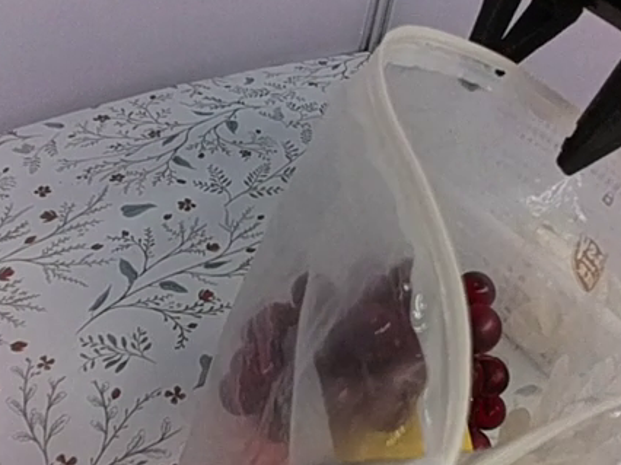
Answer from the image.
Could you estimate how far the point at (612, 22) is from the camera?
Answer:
18.0 cm
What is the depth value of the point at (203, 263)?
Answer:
39.0 cm
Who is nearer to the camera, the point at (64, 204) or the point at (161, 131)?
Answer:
The point at (64, 204)
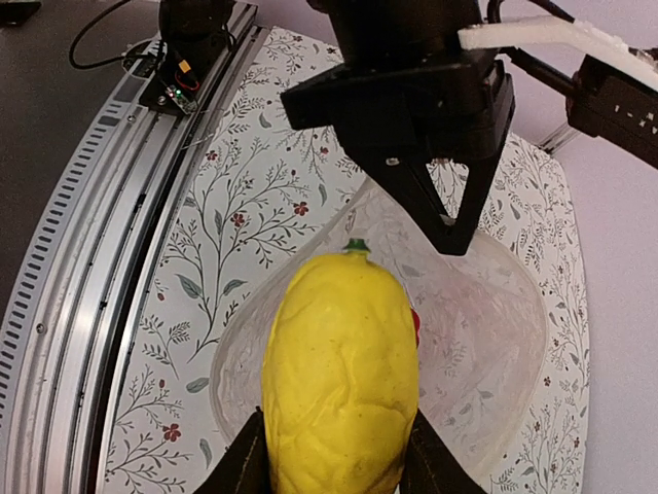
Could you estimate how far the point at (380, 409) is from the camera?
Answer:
6.9 cm
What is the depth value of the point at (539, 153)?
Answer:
66.9 cm
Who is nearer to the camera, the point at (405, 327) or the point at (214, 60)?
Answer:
The point at (405, 327)
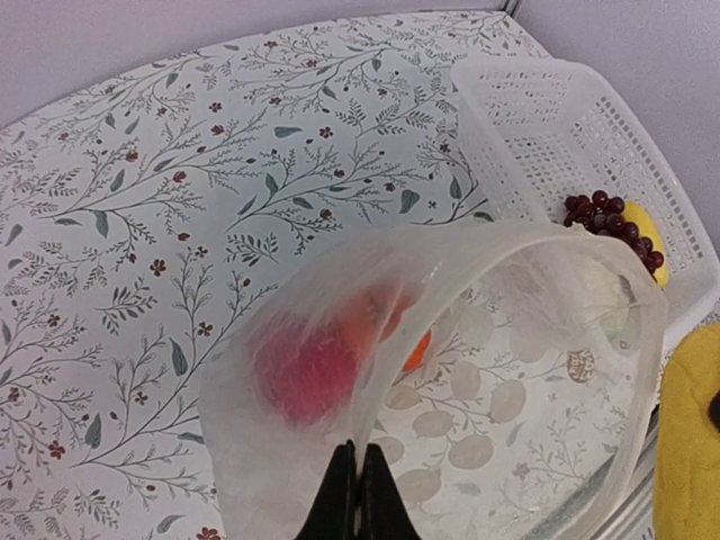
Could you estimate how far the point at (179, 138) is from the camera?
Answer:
39.5 cm
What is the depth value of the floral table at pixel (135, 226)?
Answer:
34.7 cm
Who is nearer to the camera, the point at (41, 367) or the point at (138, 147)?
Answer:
The point at (41, 367)
